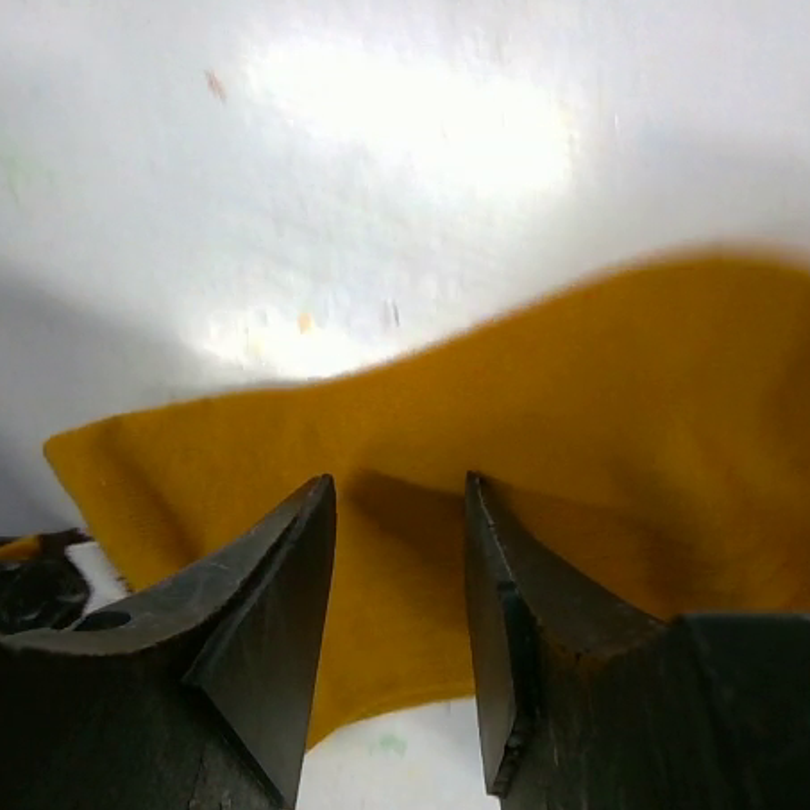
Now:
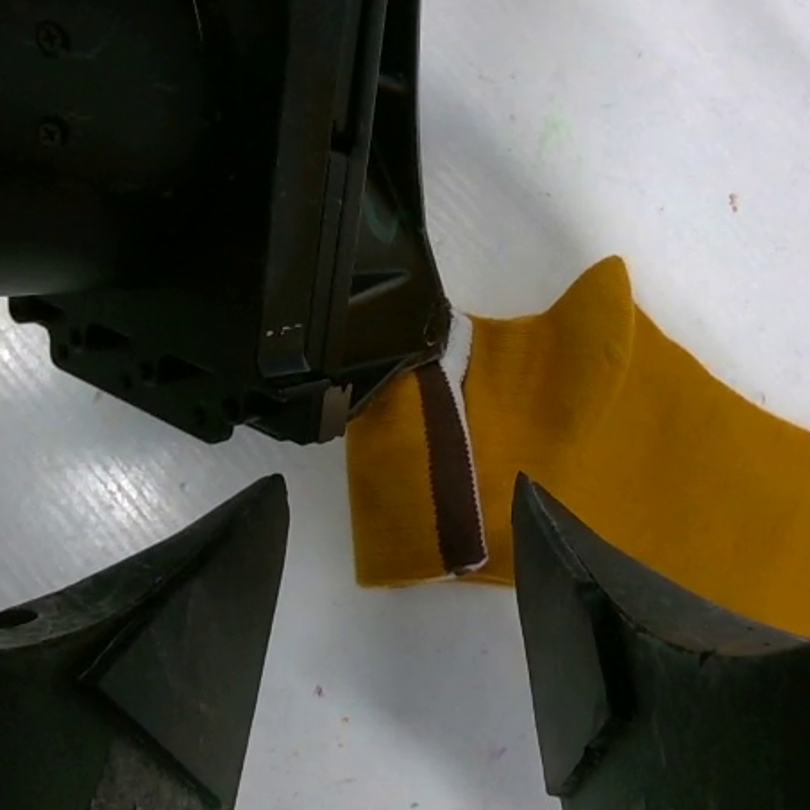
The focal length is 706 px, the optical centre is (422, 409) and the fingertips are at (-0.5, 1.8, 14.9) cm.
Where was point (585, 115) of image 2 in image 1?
[26, 121]
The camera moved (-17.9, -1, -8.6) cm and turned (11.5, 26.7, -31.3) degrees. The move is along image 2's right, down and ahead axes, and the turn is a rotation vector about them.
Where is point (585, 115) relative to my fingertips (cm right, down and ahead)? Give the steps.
In image 1: (26, 121)
Lens distortion: small
Without the rotation = (26, 121) rotated by (-11.5, -26.7, 31.3) degrees = (-214, -112)
Disparity in x = -214 - 585 = -799 px
Pixels from centre = -214 - 422 = -636 px
Depth = (focal length × move right - pixels from centre × move ahead) / disparity = (706 × (-17.9) - (-636) × (-8.6)) / (-799) = (-12637.4 - 5469.6) / (-799) = -18107 / (-799) = 22.7 cm
Right of the camera = (x - centre x) × depth / focal length = (585 - 422) × 22.7 / 706 = 5.2 cm
Down from the camera = (y - centre y) × depth / focal length = (115 - 409) × 22.7 / 706 = -9.5 cm
From the fingertips = (right, down, depth) - fingertips = (5.2, -9.5, 22.7) - (-0.5, 1.8, 14.9) = (5.7, -11.3, 7.8) cm
Between the fingers? no
